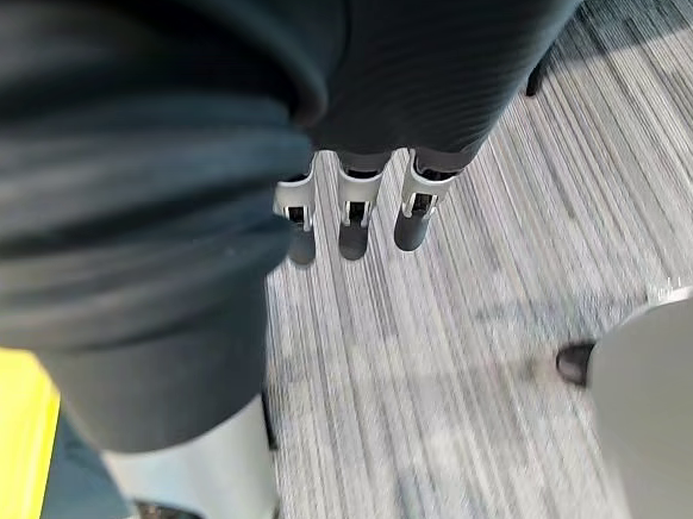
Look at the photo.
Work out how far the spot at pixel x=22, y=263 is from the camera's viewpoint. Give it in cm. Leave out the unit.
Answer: 4.2
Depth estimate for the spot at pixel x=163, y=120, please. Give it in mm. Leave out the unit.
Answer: 43
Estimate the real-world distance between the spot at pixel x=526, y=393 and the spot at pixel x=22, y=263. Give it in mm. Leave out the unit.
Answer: 585
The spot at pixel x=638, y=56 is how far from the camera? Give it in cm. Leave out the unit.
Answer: 59.4
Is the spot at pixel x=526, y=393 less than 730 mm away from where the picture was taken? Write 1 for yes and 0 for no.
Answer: 1
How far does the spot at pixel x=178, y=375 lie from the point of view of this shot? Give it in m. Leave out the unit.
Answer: 0.049
